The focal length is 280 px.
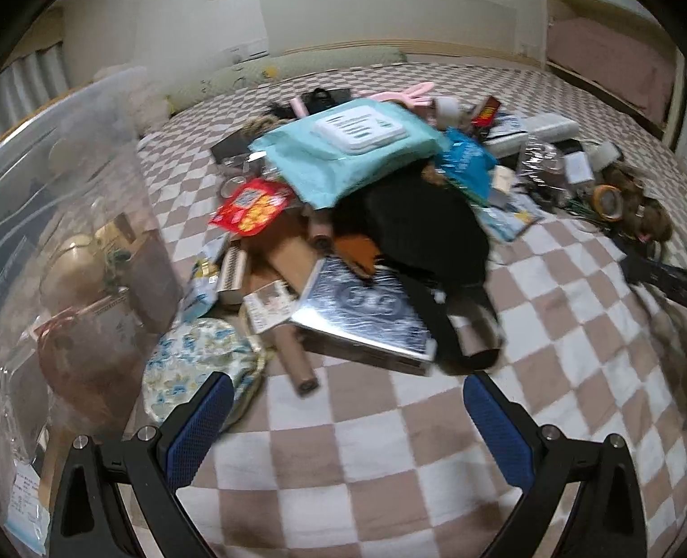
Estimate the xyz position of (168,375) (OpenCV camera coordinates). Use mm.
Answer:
(-118, 63, 150)

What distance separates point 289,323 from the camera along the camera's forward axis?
178mm

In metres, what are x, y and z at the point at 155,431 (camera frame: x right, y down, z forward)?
(-0.059, 0.046, 0.061)

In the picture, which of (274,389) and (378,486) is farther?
(274,389)

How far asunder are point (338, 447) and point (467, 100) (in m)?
0.684

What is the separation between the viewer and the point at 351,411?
0.487 ft

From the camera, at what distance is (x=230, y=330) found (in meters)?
0.166

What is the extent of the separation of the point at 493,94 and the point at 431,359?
0.740 m

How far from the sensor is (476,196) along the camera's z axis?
21.6 cm

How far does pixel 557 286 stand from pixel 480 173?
129 millimetres

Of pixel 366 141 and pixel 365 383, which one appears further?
pixel 366 141

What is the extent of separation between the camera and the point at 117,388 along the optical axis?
14.2 centimetres

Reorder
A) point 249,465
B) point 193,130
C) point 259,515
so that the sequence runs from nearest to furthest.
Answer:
point 259,515 < point 249,465 < point 193,130

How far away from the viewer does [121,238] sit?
149 millimetres

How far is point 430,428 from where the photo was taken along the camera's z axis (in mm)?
134

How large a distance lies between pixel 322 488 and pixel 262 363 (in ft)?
0.280

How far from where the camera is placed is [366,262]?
0.179 m

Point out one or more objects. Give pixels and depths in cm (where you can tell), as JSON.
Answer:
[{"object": "clear container", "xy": [56, 220]}, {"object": "floral pouch", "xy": [196, 364], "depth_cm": 15.6}, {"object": "wipes pack", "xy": [348, 144], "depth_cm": 19.2}, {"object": "checkered bed", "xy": [371, 440], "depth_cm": 13.5}, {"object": "card box", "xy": [366, 315], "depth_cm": 16.7}]
